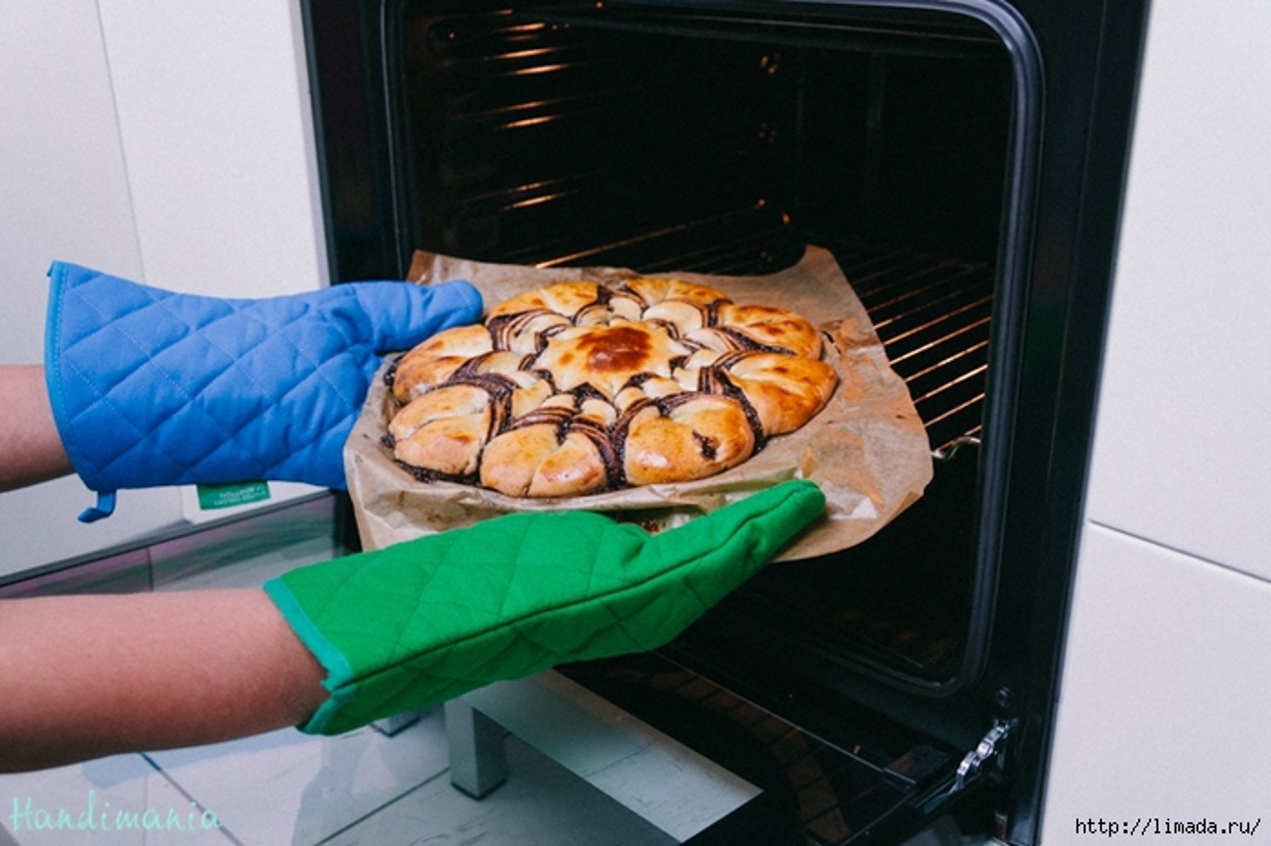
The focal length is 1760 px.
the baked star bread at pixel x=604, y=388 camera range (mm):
1185
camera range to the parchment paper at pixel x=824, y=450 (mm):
1098
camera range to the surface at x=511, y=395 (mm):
1176
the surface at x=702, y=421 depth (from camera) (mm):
1115
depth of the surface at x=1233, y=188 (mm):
848
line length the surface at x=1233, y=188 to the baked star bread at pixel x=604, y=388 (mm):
466
